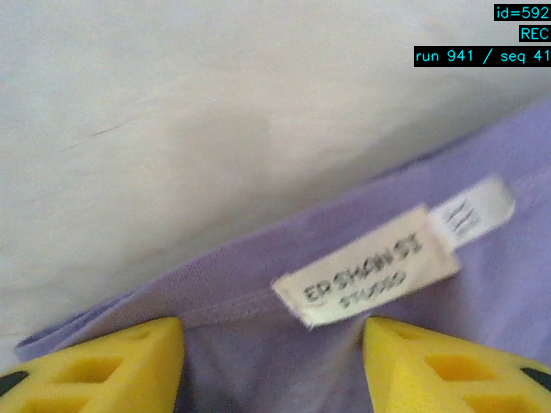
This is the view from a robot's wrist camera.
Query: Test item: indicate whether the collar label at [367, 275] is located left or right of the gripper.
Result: To line up with the collar label at [367, 275], the gripper must shift right.
